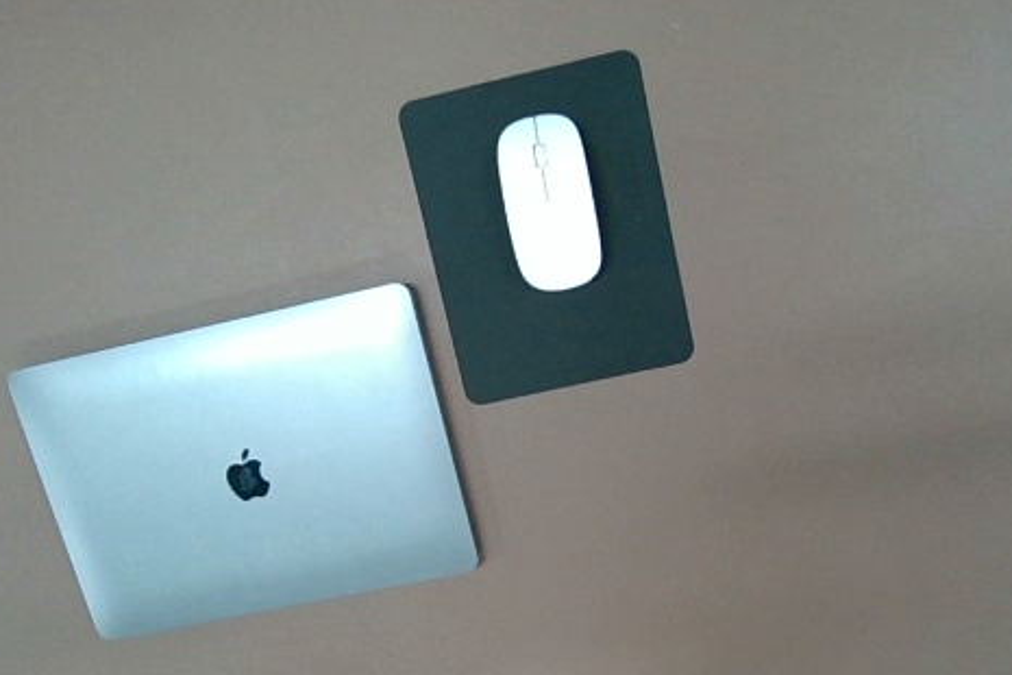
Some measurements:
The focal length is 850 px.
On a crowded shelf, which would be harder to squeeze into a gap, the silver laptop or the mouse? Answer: The silver laptop.
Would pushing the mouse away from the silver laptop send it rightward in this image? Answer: Yes.
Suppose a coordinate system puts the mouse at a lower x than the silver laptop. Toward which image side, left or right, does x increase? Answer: Left.
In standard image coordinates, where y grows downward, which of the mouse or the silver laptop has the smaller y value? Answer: The mouse.
